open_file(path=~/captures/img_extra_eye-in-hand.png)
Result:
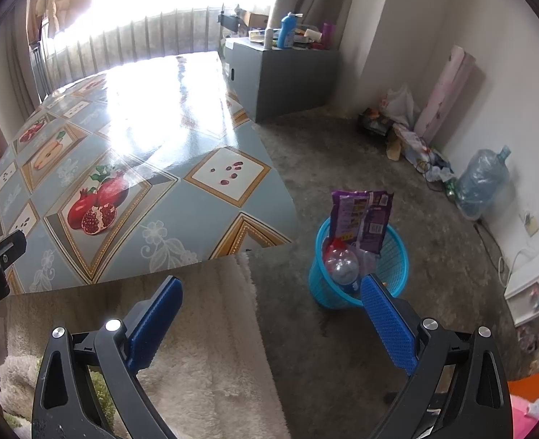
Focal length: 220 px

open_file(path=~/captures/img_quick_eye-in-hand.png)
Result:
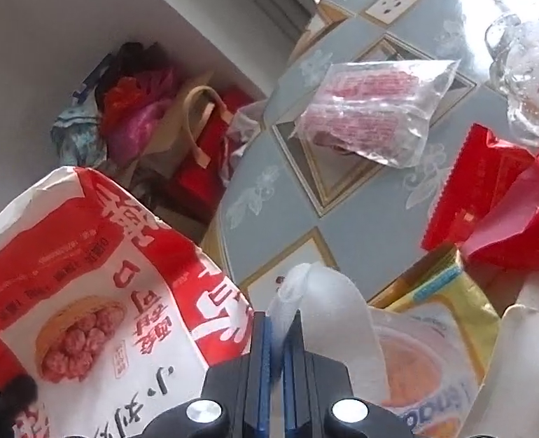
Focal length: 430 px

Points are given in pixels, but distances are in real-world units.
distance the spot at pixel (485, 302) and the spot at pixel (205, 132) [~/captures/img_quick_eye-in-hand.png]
The straight-line distance between the spot at pixel (485, 302) and the spot at pixel (205, 132) is 102.4 centimeters.
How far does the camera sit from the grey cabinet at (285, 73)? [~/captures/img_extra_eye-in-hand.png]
The grey cabinet at (285, 73) appears at a camera distance of 92.9 centimeters.
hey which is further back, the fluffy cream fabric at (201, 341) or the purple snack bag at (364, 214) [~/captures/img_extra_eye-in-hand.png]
Between the fluffy cream fabric at (201, 341) and the purple snack bag at (364, 214), the object deeper in the scene is the purple snack bag.
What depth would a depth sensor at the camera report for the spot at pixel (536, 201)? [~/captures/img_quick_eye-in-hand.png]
Seen from the camera, the spot at pixel (536, 201) lies at a depth of 15.6 centimeters.
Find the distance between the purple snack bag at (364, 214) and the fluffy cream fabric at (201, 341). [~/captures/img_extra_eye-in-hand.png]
The actual distance between the purple snack bag at (364, 214) and the fluffy cream fabric at (201, 341) is close to 48.0 centimeters.
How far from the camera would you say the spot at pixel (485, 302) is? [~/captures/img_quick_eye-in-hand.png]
The camera depth at the spot at pixel (485, 302) is 17.5 centimeters.
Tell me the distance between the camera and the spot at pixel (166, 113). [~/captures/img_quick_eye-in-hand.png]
The spot at pixel (166, 113) sits 111.8 centimeters from the camera.
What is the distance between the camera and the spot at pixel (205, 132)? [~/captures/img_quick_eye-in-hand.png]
The estimated depth of the spot at pixel (205, 132) from the camera is 112.6 centimeters.
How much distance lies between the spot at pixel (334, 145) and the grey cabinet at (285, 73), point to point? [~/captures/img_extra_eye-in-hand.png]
The straight-line distance between the spot at pixel (334, 145) and the grey cabinet at (285, 73) is 45.0 centimeters.
